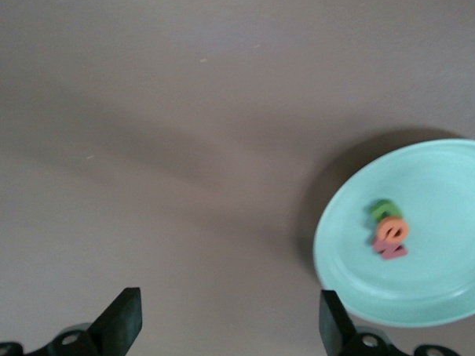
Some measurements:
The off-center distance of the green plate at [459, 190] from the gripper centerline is 19.4 centimetres right.
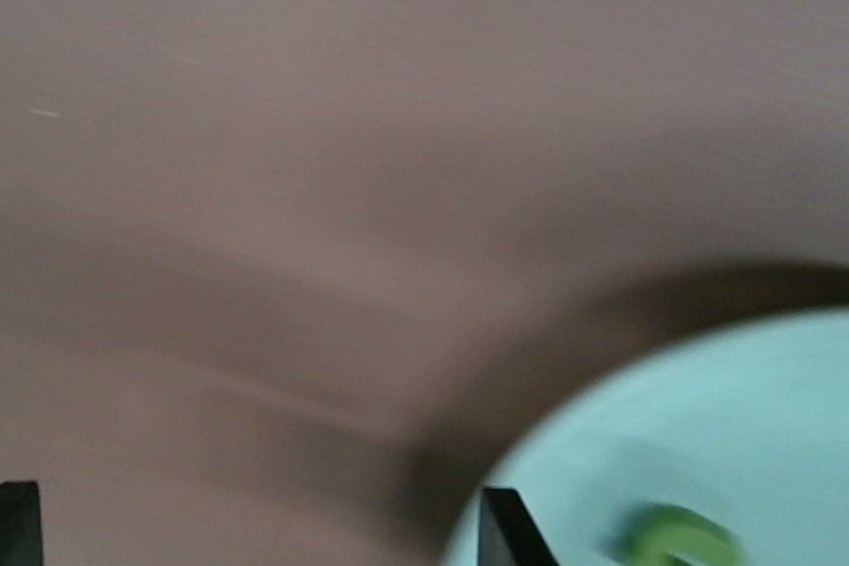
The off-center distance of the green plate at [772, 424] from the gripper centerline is 12.6 centimetres right.
